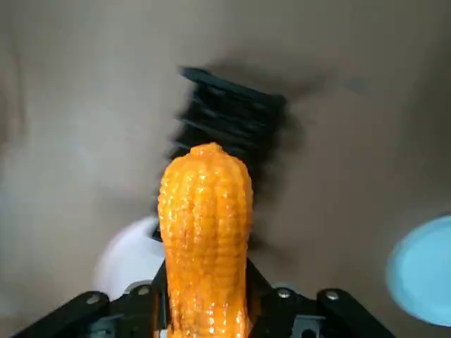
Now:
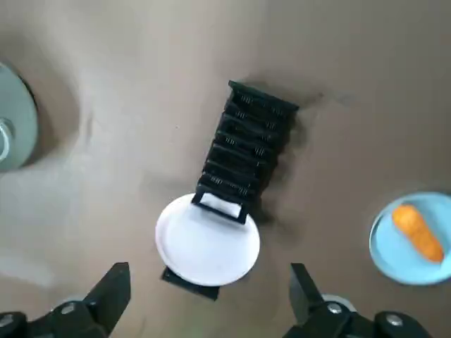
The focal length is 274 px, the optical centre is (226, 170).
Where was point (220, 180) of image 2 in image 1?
hidden
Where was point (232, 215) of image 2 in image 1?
hidden
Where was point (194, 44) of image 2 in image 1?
[142, 15]
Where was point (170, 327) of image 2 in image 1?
out of view
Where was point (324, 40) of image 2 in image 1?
out of view
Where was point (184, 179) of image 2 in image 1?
[147, 195]
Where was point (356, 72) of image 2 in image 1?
[375, 45]
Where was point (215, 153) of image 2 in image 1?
hidden
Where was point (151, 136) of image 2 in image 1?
[101, 142]
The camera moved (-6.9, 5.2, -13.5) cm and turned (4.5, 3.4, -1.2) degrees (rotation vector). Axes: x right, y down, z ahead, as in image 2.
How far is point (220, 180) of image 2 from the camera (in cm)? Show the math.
Same point in image 1: hidden, so can't triangulate
Depth ~ 51.5 cm
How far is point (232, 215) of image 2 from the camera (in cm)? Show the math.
Same point in image 1: hidden, so can't triangulate
Depth ~ 50.4 cm
